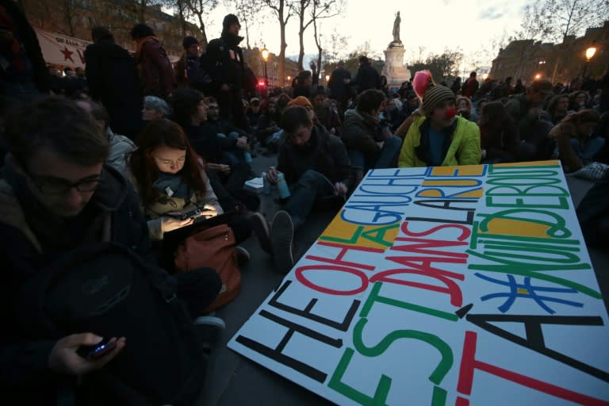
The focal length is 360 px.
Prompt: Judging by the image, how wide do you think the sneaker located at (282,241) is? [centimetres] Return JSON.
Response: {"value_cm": 8.7}

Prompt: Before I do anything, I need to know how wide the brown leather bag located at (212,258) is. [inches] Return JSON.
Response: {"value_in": 10.8}

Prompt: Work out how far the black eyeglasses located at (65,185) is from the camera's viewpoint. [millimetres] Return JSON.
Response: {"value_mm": 813}

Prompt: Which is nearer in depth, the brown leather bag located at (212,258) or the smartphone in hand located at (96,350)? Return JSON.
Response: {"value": "smartphone in hand"}

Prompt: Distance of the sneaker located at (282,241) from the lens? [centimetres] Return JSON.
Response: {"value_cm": 144.7}

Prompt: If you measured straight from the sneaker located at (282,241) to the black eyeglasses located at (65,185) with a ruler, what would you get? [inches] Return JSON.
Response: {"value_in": 31.7}

